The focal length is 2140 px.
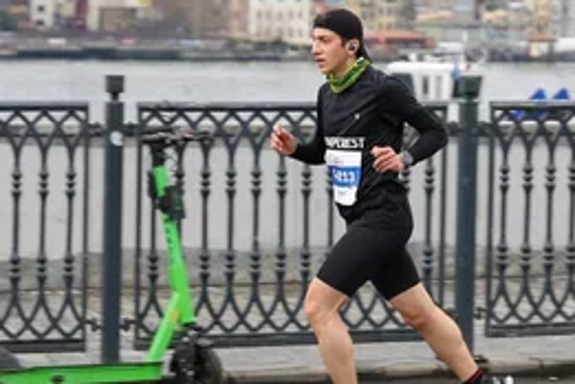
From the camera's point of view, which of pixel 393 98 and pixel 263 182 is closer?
pixel 393 98

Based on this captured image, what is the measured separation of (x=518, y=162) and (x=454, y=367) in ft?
8.86

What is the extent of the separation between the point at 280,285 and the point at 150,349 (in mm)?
1050

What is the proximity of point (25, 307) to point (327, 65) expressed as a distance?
9.33 ft

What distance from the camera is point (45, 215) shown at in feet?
34.8

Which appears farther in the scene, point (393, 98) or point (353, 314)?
point (353, 314)

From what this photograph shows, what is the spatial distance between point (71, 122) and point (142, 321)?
1025 millimetres

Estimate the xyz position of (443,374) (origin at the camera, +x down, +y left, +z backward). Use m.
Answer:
(0.88, -0.76, -10.44)

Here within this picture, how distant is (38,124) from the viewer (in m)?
10.2

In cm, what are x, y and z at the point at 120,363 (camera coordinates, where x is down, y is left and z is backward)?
(76, 75, -955)

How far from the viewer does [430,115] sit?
829 centimetres

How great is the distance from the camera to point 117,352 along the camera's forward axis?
10.2 m

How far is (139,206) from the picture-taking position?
10411 mm

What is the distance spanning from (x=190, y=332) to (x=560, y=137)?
97.4 inches

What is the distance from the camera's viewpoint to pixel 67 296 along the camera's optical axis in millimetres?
10179

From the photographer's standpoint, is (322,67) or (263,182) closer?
(322,67)

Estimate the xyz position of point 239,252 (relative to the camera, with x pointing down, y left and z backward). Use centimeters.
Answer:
(31, 24, -1078)

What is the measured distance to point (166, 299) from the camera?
11174 millimetres

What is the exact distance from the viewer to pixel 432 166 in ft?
35.7

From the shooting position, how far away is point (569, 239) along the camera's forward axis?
1086 cm

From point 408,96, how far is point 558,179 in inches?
161
